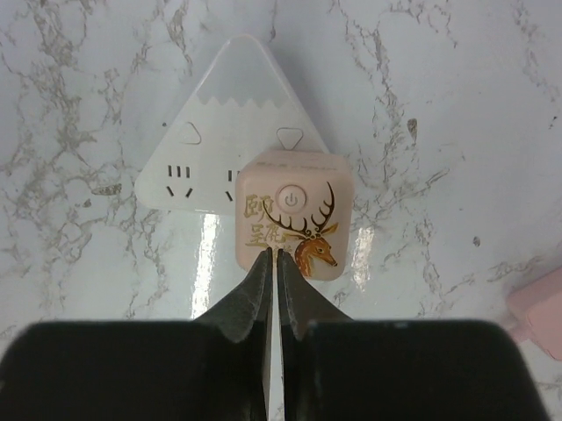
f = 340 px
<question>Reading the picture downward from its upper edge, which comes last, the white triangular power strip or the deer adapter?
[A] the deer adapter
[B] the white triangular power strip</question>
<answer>A</answer>
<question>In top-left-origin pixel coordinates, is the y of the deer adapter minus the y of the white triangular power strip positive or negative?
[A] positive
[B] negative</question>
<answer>A</answer>
